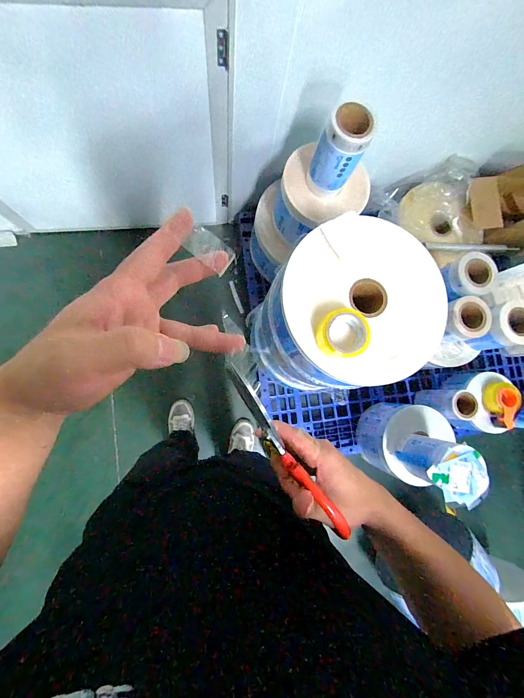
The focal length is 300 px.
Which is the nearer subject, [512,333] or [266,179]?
[512,333]

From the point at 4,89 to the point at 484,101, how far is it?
4.830 ft

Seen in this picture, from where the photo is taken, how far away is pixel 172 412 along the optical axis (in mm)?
1247

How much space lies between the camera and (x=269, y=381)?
125.8 centimetres

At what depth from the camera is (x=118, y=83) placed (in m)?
0.823

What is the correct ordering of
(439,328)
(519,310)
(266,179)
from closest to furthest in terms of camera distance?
1. (439,328)
2. (519,310)
3. (266,179)

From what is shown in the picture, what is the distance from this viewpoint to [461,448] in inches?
32.30

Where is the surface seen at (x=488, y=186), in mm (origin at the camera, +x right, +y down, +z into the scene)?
(892, -643, 1186)

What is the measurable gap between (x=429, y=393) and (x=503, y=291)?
50.5cm

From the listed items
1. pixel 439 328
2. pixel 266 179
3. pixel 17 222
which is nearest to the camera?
pixel 439 328

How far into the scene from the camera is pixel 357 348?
63.2 cm

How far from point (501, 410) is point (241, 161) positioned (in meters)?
1.300

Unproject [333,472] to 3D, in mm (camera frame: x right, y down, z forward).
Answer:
(70, 122, 296)

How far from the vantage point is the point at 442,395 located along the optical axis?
129.5 cm

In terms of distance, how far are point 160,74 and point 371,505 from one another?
1.072m

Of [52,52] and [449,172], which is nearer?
[52,52]

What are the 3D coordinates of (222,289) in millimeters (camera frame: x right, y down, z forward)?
(-195, -290, 1472)

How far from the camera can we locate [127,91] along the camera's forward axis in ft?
2.771

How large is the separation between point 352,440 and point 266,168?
3.620 feet

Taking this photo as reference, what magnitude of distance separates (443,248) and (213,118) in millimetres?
949

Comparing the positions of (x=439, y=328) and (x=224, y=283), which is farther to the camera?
(x=224, y=283)

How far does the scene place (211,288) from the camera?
1.479 meters

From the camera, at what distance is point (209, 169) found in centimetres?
108.4
